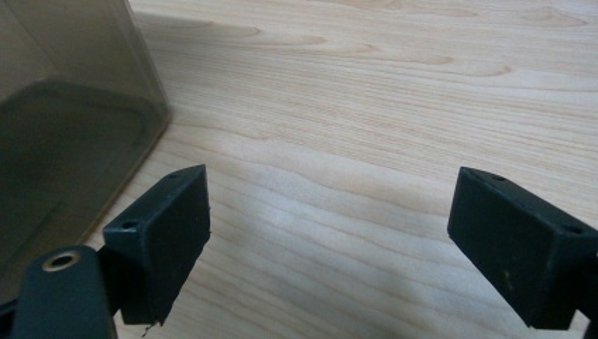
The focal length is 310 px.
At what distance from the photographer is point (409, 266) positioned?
12.2 centimetres

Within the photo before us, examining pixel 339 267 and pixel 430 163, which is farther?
pixel 430 163

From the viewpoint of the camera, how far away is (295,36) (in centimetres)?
22.0

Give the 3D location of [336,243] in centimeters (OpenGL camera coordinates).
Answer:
(1.6, -3.1, -12.9)

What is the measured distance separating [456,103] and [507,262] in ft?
0.391

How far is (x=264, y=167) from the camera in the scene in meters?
0.155

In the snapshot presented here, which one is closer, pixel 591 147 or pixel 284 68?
pixel 591 147

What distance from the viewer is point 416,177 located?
0.476 feet

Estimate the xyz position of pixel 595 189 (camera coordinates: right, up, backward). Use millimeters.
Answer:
(132, -9, -135)

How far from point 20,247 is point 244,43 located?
0.173 m

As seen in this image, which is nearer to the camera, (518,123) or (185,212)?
(185,212)

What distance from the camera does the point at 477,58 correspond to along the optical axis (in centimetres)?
19.1

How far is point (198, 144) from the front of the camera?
0.167 m

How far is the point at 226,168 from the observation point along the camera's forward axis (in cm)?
15.6

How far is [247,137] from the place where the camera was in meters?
0.167

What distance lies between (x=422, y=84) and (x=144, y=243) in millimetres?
172

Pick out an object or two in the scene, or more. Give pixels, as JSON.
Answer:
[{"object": "box wall", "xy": [69, 141]}]

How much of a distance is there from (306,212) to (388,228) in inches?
1.42
